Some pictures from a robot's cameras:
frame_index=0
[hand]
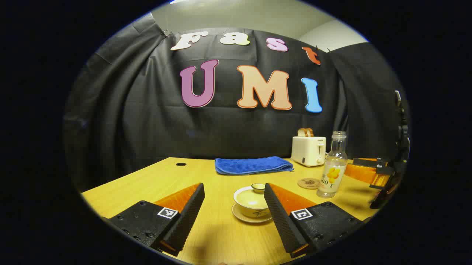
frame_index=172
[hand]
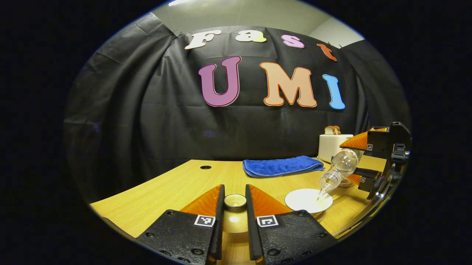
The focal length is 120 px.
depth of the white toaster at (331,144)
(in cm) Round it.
41 cm
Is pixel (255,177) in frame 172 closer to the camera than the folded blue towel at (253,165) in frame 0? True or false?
true
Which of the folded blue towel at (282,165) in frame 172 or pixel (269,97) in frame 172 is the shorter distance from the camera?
the folded blue towel at (282,165) in frame 172
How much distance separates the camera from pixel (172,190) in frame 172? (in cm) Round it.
25 cm
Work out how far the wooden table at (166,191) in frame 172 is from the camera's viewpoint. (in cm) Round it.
24 cm
